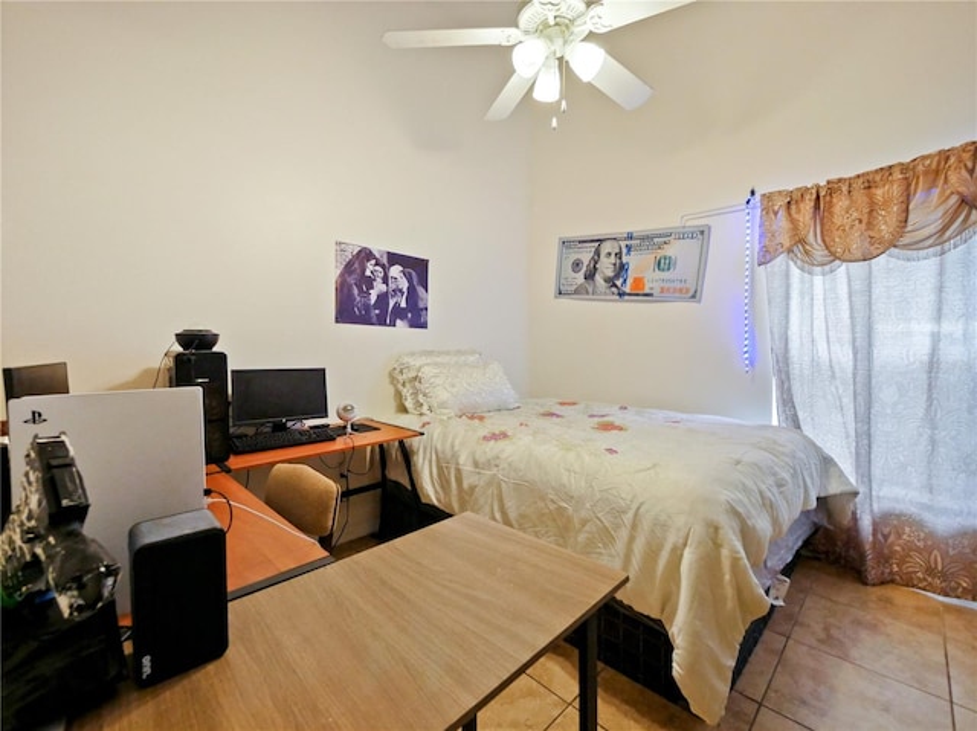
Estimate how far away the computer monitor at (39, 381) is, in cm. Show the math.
Edge pixels: (3, 384), (68, 378)
Actual size ≈ 20.1 cm
Size in the image = √((68 - 3)² + (384 - 378)²) = 65 px
Focal length ≈ 440 px
Depth = focal length · actual size / size in the image = 440 · 20.1 / 65 = 136.1 cm
